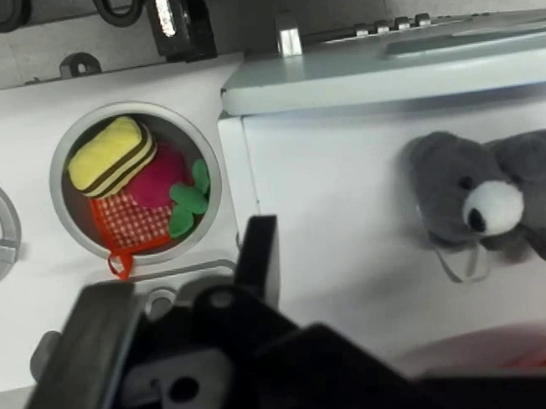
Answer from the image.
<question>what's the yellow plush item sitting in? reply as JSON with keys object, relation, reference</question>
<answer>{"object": "yellow plush item", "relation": "in", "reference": "round metal basin"}</answer>
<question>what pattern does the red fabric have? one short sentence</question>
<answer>It has a red and white checked pattern.</answer>
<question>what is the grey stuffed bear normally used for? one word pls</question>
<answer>Play</answer>
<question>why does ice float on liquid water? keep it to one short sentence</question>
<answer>Ice floats because it is less dense than liquid water.</answer>
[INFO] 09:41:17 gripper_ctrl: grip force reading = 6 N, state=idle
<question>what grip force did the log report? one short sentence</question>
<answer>The log reported a grip force of 6 N.</answer>
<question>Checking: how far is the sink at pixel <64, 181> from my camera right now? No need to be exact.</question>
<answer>~24 inches</answer>
